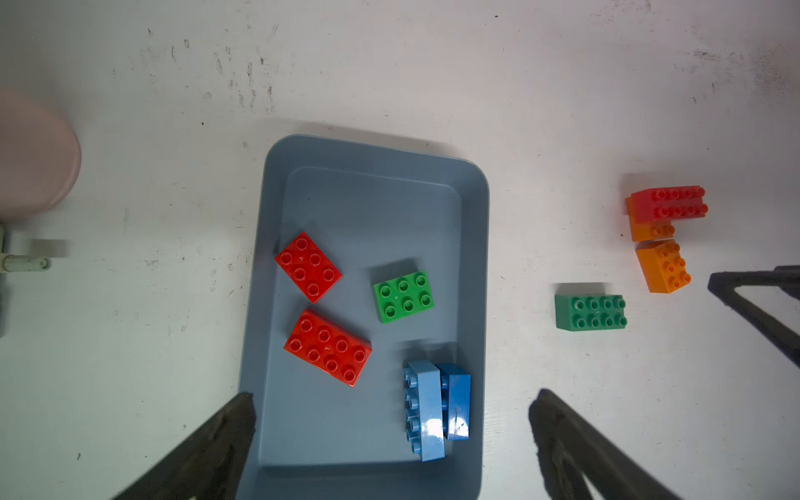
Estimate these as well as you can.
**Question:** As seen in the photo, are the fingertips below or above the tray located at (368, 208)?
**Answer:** below

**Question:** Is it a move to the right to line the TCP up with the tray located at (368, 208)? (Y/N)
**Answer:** N

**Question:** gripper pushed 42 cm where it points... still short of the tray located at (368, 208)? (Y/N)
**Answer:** N

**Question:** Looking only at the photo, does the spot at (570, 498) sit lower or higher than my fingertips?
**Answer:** lower

